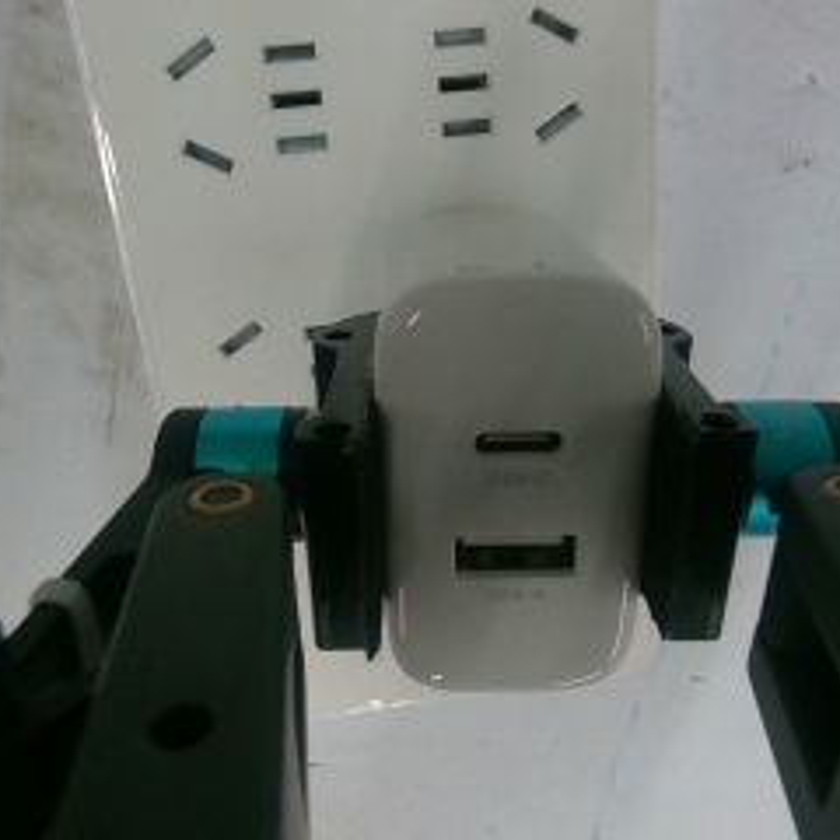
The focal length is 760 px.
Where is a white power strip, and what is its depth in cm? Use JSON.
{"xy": [306, 120], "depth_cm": 11.4}
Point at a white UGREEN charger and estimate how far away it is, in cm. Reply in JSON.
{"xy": [519, 337], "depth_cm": 7.6}
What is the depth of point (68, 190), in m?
0.142
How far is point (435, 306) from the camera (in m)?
0.076
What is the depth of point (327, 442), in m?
0.071
